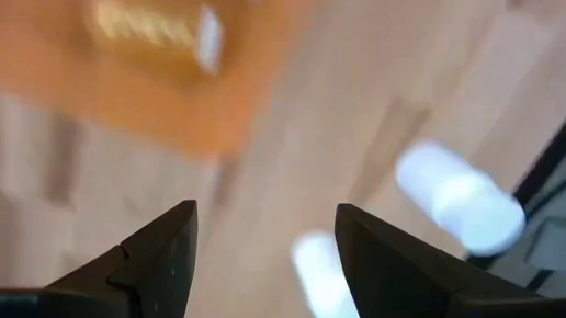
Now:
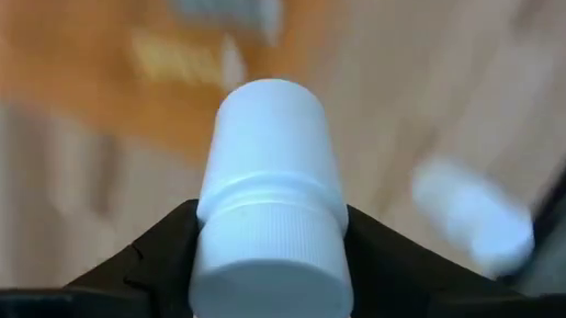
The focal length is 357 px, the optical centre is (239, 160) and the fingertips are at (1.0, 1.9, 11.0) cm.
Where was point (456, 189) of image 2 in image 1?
[443, 174]
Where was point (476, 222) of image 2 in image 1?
[464, 208]
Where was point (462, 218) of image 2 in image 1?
[451, 205]
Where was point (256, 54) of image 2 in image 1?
[237, 16]
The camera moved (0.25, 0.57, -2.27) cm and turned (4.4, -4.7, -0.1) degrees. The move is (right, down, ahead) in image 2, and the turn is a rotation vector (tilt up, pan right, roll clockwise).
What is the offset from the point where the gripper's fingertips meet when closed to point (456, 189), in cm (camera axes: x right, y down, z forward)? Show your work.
In image 1: (443, 174)
Lens distortion: small
Corrected for the turn = (443, 174) rotated by (-4.4, 4.7, 0.1) degrees = (485, 203)
Disparity in x = 485 - 456 = 29 px
Pixels from centre = 485 - 239 = 246 px
Depth = (focal length * move right - pixels from centre * move ahead) / disparity = (357 * 0.25 - 246 * (-2.27)) / 29 = (89.25 - (-558.42)) / 29 = 647.67 / 29 = 22.3 cm
Right of the camera = (x - centre x) * depth / focal length = (456 - 239) * 22.3 / 357 = 13.6 cm
Down from the camera = (y - centre y) * depth / focal length = (189 - 160) * 22.3 / 357 = 1.8 cm
From the fingertips = (right, down, depth) - fingertips = (13.6, 1.8, 22.3) - (1.0, 1.9, 11.0) = (12.6, -0.1, 11.3) cm
If I closed now, would that point be between the fingertips? no
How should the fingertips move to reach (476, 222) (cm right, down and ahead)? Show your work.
In image 1: (464, 208)
Lens distortion: small
Corrected for the turn = (464, 208) rotated by (-4.4, 4.7, 0.1) degrees = (511, 240)
Disparity in x = 511 - 476 = 35 px
Pixels from centre = 511 - 239 = 272 px
Depth = (focal length * move right - pixels from centre * move ahead) / disparity = (357 * 0.25 - 272 * (-2.27)) / 35 = (89.25 - (-617.44)) / 35 = 706.69 / 35 = 20.2 cm
Right of the camera ~ 13.6 cm
Down from the camera ~ 3.6 cm
From the fingertips = (right, down, depth) - fingertips = (13.6, 3.6, 20.2) - (1.0, 1.9, 11.0) = (12.6, 1.7, 9.2) cm
If I closed now, would that point be between the fingertips? no
